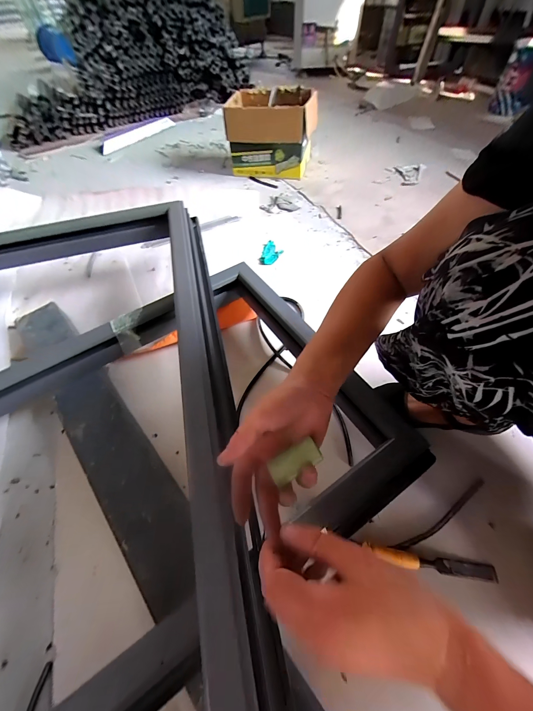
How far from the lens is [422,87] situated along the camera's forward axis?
1.70 metres

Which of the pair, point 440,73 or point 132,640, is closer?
point 132,640

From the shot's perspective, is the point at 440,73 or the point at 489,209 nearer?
the point at 489,209

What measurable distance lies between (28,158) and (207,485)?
2.15m

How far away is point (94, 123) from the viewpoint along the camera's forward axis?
1635 millimetres

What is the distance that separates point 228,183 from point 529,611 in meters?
1.58

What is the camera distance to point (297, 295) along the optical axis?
877 millimetres

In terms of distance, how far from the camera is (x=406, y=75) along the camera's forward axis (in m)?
1.86

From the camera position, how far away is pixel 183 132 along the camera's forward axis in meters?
1.61

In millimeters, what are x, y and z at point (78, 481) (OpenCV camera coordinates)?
(-360, 240, 505)

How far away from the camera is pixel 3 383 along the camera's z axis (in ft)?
1.64

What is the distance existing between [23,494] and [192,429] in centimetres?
42.8

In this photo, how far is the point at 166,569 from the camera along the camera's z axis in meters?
0.37

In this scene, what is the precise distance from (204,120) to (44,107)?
0.91 meters

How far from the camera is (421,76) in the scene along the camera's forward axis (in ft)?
5.63

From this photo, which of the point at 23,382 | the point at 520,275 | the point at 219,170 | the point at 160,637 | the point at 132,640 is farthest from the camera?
the point at 219,170

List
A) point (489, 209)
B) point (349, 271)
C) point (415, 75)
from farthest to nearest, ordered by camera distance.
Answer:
point (415, 75) > point (349, 271) > point (489, 209)

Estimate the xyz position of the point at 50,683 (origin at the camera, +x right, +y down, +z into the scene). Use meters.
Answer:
(-0.293, 0.444, 0.358)

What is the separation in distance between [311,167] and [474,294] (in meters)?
1.34

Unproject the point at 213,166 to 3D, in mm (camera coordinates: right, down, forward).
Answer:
(-263, -942, 1314)

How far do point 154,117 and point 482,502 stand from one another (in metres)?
2.56

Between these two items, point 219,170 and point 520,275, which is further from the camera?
point 219,170

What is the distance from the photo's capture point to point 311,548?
20.2cm
